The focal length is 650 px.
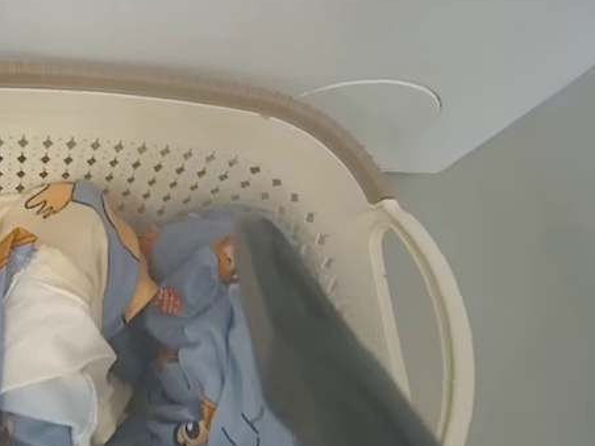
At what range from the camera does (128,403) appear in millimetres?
315

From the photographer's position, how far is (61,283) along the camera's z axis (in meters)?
0.271

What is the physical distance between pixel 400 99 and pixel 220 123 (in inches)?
4.30

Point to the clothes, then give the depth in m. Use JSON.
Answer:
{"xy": [86, 349], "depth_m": 0.272}

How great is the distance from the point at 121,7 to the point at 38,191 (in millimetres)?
124

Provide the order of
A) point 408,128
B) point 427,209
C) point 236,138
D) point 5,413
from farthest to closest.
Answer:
point 427,209 > point 408,128 > point 236,138 > point 5,413

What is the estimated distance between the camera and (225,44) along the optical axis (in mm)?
288

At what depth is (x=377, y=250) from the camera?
31.4cm

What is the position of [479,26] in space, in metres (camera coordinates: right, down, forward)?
(0.081, -0.089, 0.311)

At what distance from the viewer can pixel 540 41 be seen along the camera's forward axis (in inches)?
13.11

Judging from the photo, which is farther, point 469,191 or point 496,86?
point 469,191

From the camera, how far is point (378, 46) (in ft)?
1.031

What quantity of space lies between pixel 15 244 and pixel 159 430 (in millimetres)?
107

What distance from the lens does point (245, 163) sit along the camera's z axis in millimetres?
334

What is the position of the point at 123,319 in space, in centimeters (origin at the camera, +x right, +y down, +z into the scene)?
(-8.3, 4.8, 31.4)

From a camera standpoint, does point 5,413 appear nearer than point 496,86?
Yes

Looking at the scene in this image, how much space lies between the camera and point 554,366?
1.604 ft

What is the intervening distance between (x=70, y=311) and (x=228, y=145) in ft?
0.373
